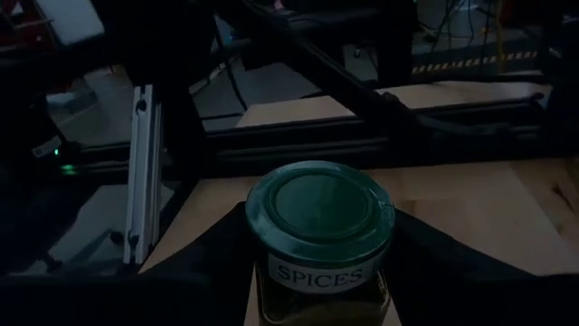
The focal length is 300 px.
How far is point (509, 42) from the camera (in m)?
2.59
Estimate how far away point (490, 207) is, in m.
0.21
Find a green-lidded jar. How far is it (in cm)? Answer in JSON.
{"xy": [320, 208], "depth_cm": 8.5}
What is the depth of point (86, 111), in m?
3.64
